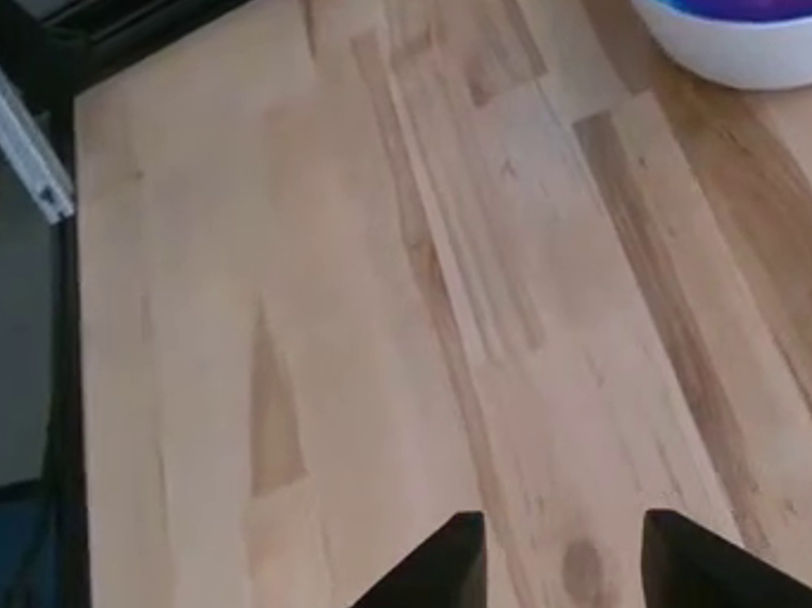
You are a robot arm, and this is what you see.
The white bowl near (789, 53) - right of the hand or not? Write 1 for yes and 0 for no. 1
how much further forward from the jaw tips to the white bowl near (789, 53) About 26.9 cm along the axis.
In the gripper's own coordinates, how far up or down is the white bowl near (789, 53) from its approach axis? Move the gripper 8.5 cm up.
